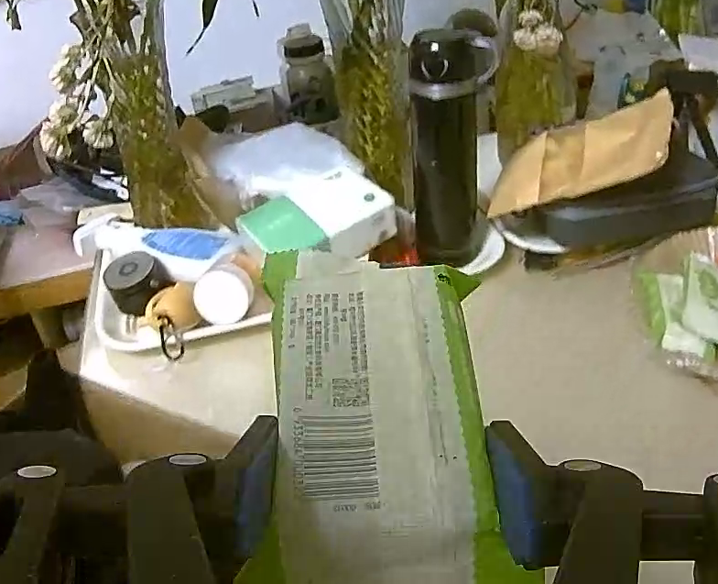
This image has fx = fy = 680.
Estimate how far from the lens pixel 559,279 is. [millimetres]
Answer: 688mm.
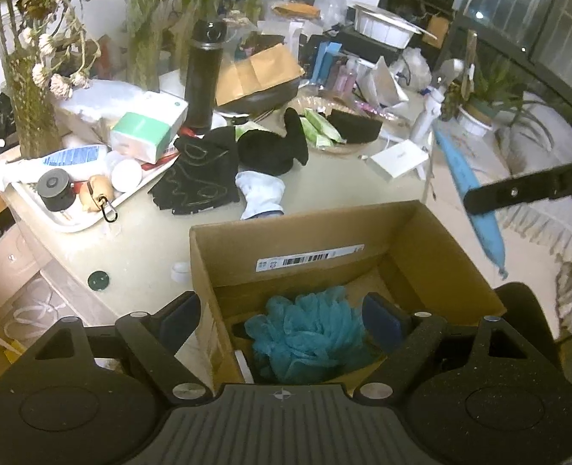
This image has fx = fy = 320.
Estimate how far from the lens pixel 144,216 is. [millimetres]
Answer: 457mm.
